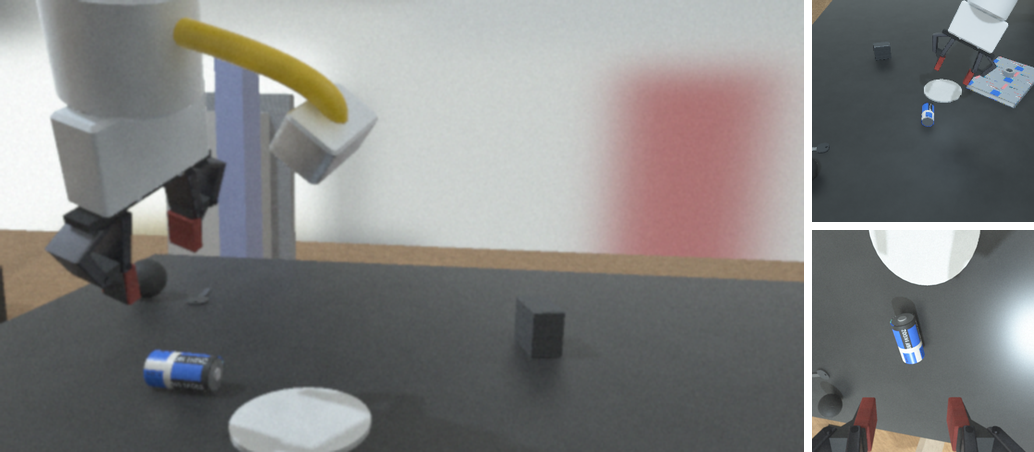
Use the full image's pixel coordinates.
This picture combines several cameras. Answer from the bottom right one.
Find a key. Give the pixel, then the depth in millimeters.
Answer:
[820,374], 373 millimeters

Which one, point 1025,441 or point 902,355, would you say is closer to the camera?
point 902,355

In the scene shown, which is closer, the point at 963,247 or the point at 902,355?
the point at 963,247

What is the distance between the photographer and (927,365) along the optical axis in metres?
0.276

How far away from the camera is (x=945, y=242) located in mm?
175

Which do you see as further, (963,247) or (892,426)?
(892,426)

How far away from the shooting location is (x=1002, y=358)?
232mm

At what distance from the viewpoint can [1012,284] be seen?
0.183m

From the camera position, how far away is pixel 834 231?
0.667 feet

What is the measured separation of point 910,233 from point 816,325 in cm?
19.2

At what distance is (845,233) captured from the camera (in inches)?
7.92

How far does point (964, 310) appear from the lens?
0.211 metres

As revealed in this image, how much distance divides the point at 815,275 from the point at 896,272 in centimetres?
10.3

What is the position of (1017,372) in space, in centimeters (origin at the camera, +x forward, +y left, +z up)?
(23.8, -9.8, -3.3)

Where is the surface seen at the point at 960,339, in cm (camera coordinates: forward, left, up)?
(23.4, -3.9, 0.1)

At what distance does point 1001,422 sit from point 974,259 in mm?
217

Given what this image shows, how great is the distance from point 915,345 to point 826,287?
124 mm

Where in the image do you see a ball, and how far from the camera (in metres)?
[829,405], 0.376 metres

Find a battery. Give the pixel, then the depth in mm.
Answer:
(907, 338), 224 mm

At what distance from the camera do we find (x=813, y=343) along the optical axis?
1.075 ft
